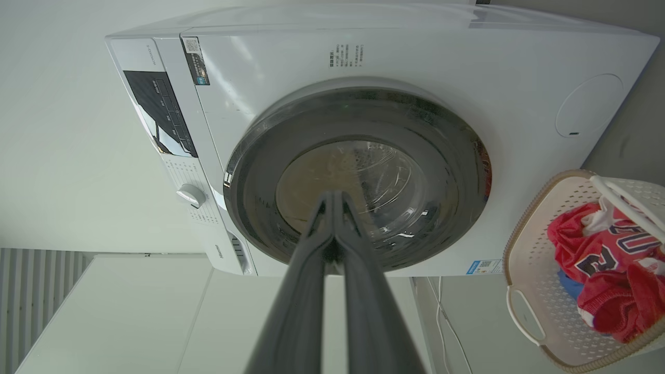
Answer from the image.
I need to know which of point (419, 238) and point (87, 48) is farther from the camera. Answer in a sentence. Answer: Point (87, 48) is deeper.
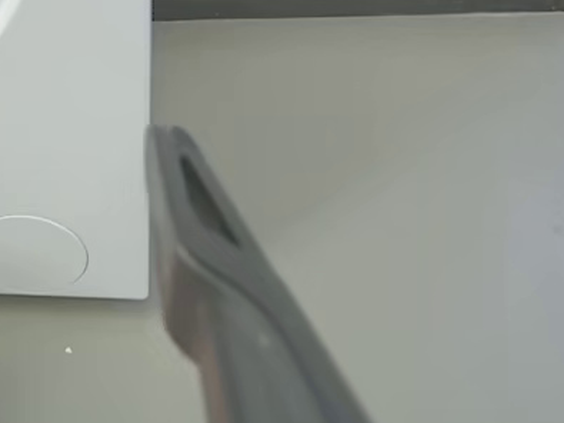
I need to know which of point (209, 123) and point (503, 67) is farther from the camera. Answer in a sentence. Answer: Point (503, 67) is deeper.
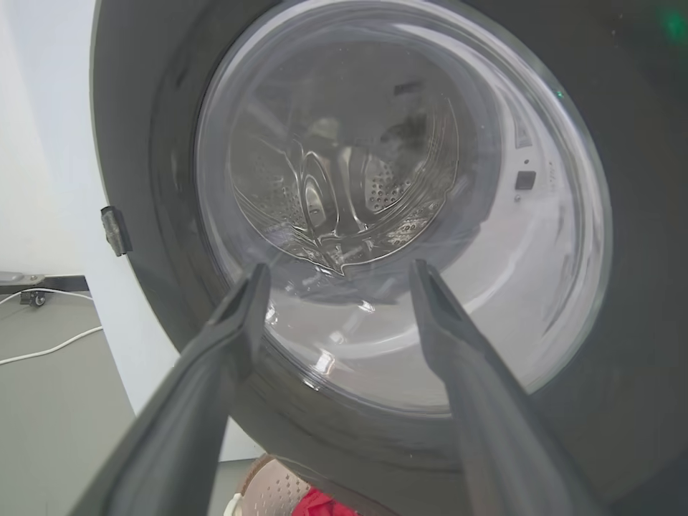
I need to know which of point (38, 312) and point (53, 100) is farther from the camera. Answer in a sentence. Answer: Point (38, 312) is deeper.
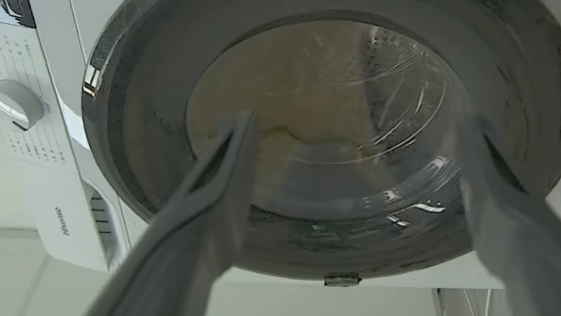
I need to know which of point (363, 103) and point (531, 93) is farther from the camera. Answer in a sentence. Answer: Point (363, 103) is deeper.
